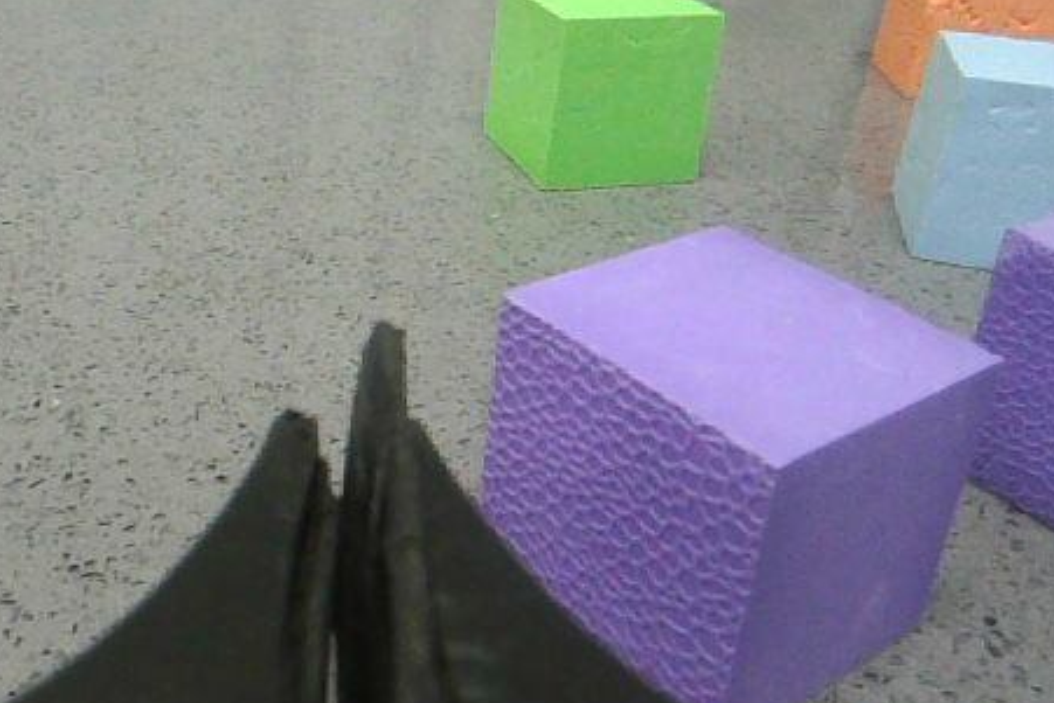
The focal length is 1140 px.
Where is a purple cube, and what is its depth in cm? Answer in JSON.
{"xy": [734, 463], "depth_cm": 16.8}
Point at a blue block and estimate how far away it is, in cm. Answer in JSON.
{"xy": [1013, 152], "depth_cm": 34.7}
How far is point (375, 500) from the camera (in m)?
0.105
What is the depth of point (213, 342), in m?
0.301
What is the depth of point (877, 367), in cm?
18.9
